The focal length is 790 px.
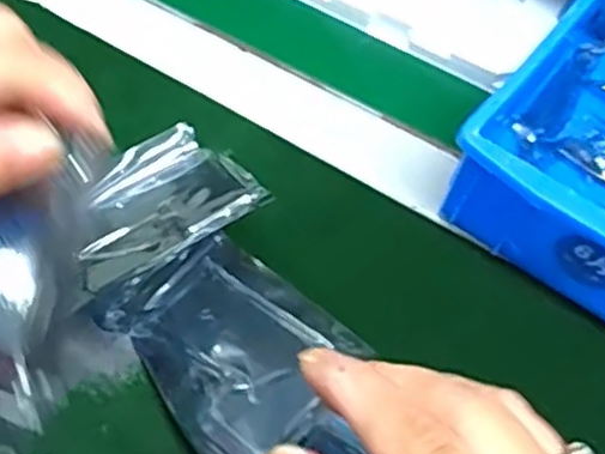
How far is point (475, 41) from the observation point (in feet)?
1.528

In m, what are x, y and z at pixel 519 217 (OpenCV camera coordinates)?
(0.091, -0.006, 0.369)

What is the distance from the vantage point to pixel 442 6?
0.483 metres

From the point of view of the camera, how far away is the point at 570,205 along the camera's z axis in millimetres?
338

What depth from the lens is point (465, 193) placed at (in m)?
0.375

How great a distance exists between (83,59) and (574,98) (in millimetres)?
264

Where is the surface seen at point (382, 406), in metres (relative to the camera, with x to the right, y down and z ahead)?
(0.018, 0.042, 0.202)

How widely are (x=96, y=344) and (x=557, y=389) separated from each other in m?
0.226

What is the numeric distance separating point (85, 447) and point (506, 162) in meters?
0.205

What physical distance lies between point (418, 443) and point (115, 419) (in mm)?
167

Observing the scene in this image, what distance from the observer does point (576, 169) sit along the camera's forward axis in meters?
0.419

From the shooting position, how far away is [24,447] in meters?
0.309

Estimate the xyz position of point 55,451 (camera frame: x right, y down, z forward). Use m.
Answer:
(-0.098, 0.089, 0.311)

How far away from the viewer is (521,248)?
14.99 inches

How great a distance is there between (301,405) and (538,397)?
158mm

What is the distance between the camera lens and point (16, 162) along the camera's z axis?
20.9 centimetres

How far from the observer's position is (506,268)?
40.1 centimetres

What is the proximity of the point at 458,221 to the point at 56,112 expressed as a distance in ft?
0.750
